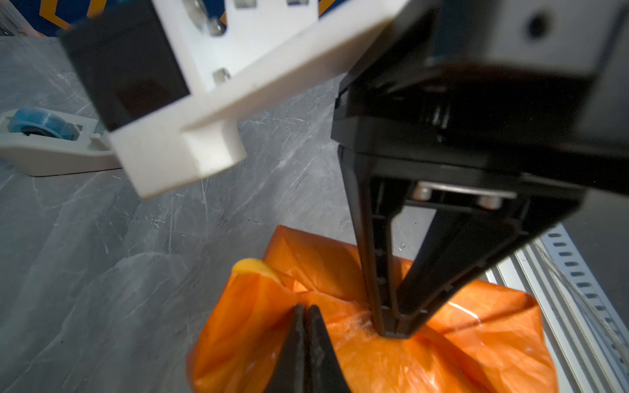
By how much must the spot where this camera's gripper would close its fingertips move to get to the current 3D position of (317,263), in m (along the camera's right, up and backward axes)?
(0.005, 0.017, -0.014)

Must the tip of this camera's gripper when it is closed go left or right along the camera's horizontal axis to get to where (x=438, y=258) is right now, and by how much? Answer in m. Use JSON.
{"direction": "right", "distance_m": 0.053}

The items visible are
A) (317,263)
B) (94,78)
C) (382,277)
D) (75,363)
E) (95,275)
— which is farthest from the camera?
(95,275)

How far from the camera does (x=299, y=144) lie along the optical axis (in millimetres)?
313

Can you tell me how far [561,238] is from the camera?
272mm

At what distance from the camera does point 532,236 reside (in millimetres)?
69

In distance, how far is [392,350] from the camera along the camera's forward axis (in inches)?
3.78

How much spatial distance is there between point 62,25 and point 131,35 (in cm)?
63.1

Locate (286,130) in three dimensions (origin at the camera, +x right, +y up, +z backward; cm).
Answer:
(-3.2, 8.5, -32.3)

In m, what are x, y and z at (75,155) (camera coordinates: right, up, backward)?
(-0.265, 0.039, -0.250)

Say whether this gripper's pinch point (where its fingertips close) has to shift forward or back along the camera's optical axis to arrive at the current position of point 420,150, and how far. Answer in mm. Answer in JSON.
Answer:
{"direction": "back", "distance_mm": 37}

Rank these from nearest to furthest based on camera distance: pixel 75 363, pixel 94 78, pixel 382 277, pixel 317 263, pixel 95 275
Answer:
pixel 94 78, pixel 382 277, pixel 317 263, pixel 75 363, pixel 95 275

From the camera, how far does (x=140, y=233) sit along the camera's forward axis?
24.2 cm

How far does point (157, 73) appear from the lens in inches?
2.40

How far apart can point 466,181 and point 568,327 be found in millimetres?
312

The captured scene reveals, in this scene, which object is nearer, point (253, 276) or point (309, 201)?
point (253, 276)

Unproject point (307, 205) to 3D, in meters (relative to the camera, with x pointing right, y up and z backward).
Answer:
(-0.001, -0.015, -0.271)

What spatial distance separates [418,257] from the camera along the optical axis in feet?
0.327

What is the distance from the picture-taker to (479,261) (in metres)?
0.076

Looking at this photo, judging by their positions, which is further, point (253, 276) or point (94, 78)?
point (253, 276)

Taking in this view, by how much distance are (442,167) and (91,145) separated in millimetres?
351

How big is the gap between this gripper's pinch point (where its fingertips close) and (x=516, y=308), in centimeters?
9.9

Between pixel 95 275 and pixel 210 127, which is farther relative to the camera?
pixel 95 275

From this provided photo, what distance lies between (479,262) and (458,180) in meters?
0.035

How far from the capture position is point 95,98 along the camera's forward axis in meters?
0.063

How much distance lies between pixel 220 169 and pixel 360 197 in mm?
45
